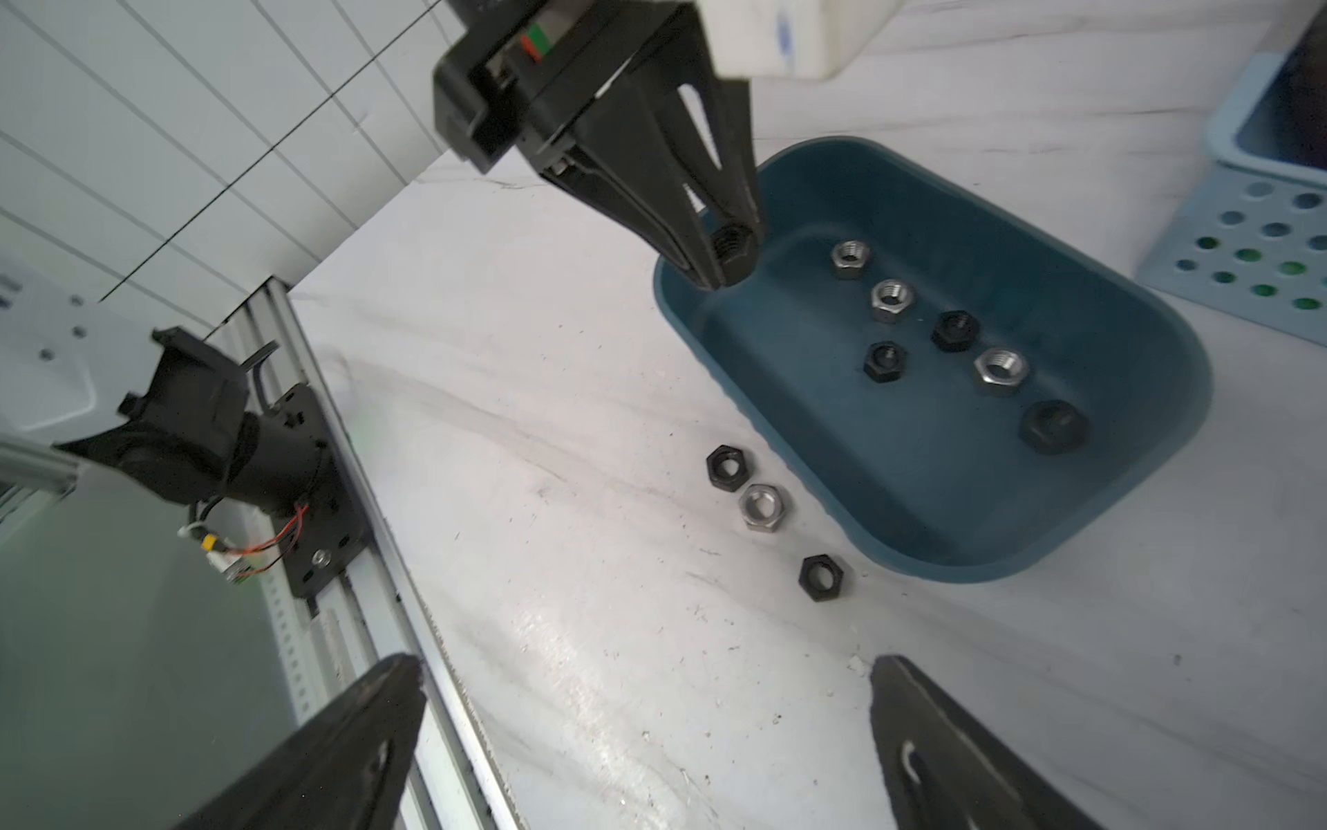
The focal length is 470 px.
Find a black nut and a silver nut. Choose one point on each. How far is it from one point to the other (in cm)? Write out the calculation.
Black nut: pixel (726, 479), depth ≈ 28.2 cm
Silver nut: pixel (1002, 367), depth ≈ 26.7 cm
Offset across the image ≈ 16.9 cm
Depth offset = 28.2 − 26.7 = 1.5 cm
Distance = √(offset across the image² + depth offset²) = √(16.9² + 1.5²) = 17.0 cm
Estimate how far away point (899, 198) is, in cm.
28.6
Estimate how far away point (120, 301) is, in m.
0.498
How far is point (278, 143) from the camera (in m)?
0.521
